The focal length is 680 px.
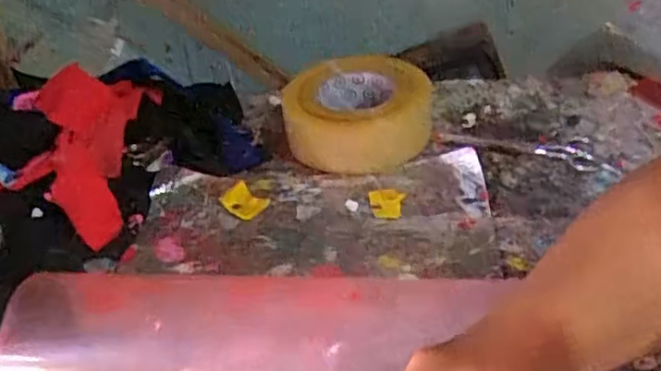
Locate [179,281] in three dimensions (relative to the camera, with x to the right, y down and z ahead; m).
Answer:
(-0.092, 0.058, 0.418)

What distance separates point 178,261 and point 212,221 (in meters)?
0.056

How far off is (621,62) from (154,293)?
0.836 meters

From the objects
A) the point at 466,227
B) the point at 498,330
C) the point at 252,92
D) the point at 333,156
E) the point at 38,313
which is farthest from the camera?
the point at 252,92

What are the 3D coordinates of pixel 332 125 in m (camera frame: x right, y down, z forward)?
(0.002, -0.056, 0.630)

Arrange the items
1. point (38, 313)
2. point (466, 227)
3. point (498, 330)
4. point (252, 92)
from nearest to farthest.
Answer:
point (498, 330), point (38, 313), point (466, 227), point (252, 92)

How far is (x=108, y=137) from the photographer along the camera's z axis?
24.63 inches

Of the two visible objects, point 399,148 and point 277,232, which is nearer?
point 277,232

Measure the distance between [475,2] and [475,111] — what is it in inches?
17.76

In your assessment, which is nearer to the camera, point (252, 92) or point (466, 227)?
point (466, 227)

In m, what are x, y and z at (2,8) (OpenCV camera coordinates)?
(-0.430, -0.233, 0.887)

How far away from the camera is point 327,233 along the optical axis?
572 mm

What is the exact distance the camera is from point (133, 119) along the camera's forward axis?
637 millimetres

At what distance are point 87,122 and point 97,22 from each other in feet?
0.502

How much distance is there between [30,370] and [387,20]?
864mm

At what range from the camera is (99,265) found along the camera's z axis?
1.881 ft

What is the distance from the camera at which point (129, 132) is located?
2.094ft

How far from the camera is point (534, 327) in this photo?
0.256 m

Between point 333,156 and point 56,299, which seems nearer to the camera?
point 56,299

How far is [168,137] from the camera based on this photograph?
655 mm

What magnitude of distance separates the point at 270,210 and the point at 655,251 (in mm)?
372

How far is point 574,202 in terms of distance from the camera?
0.581m

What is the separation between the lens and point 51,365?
0.416m
